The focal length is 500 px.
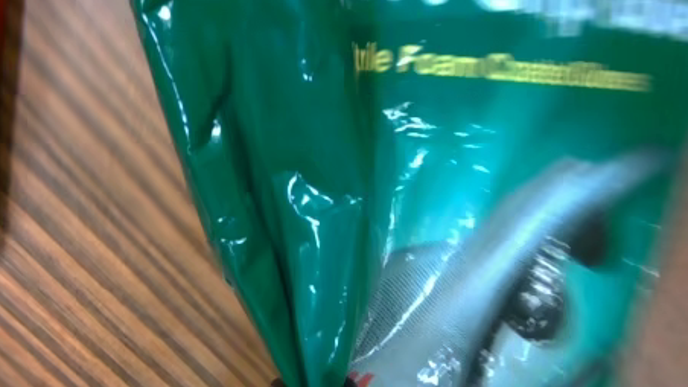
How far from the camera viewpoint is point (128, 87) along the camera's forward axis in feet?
0.41

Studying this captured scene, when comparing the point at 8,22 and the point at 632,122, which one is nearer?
the point at 8,22

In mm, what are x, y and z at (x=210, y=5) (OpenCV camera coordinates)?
(-33, -46, 122)

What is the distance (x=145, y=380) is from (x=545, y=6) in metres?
0.15

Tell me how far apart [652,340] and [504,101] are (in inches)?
3.63

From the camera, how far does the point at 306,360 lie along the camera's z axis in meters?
0.10

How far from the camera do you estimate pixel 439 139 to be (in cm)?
14.0

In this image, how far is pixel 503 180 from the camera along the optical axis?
0.475 feet

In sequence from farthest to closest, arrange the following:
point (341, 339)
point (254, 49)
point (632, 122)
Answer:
point (632, 122) > point (254, 49) > point (341, 339)

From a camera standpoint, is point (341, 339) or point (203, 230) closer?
point (341, 339)

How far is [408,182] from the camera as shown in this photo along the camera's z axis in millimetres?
140

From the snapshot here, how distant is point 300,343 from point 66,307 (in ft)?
0.26

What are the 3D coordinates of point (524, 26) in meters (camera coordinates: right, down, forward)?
(0.048, -0.044, 0.137)

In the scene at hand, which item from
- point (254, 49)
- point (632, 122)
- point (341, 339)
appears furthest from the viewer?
point (632, 122)

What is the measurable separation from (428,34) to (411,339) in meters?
0.09

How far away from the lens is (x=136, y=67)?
0.12 meters

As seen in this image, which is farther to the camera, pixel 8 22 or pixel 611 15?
pixel 611 15

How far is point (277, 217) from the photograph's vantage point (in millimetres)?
130

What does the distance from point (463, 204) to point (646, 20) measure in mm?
69

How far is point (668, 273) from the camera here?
0.16m

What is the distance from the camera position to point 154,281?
0.14 meters

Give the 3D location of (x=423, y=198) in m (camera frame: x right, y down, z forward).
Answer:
(0.022, 0.002, 0.142)

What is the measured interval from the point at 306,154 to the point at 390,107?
0.087 ft
